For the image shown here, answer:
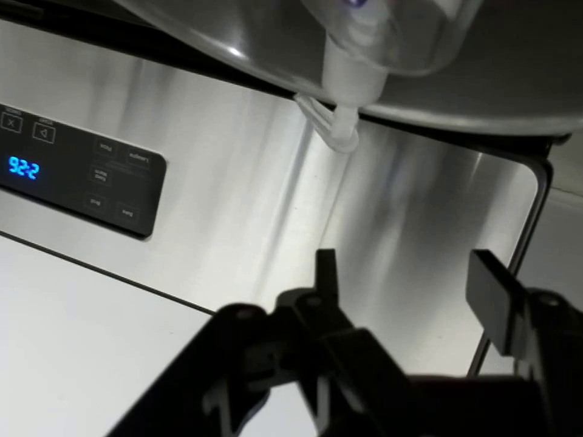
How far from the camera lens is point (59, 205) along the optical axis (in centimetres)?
36.6

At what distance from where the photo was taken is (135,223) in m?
0.341

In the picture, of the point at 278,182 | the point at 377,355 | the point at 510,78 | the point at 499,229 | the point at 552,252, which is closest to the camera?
the point at 377,355

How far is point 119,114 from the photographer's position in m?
0.332

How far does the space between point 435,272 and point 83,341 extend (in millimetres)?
287

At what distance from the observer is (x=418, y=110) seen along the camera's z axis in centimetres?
18.8

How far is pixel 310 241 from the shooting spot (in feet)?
0.993

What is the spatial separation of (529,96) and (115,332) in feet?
1.105

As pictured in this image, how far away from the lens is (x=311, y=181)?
0.974 ft

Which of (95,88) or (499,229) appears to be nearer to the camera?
(499,229)

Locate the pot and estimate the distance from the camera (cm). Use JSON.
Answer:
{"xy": [513, 125], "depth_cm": 16.5}

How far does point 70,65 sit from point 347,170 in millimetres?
218

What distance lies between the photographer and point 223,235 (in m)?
0.321

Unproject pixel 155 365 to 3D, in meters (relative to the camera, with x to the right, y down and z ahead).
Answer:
(-0.106, 0.116, 0.359)

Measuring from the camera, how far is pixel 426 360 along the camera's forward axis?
11.29 inches

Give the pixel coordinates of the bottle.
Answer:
(356, 76)

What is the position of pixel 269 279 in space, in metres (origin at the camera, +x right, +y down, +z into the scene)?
(-0.015, 0.043, 0.315)

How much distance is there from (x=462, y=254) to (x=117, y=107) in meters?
0.261

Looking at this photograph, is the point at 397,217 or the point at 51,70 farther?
the point at 51,70
